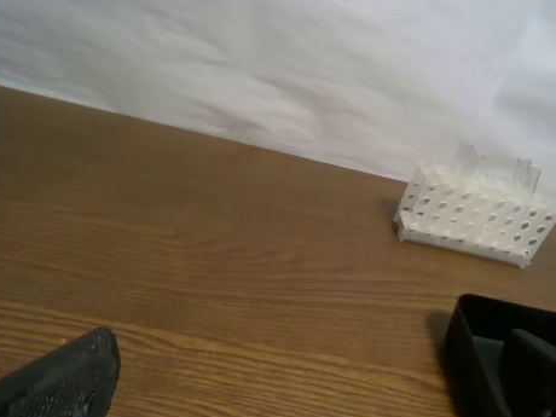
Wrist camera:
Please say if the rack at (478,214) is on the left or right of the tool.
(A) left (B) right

(B) right

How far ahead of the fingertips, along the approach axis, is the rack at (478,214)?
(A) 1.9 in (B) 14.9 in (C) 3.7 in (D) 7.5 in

(B) 14.9 in

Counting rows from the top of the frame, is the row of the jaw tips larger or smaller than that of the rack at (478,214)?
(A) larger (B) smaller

(A) larger

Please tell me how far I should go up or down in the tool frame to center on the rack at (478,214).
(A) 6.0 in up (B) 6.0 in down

(B) 6.0 in down

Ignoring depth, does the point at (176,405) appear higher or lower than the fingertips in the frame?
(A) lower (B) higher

(A) lower

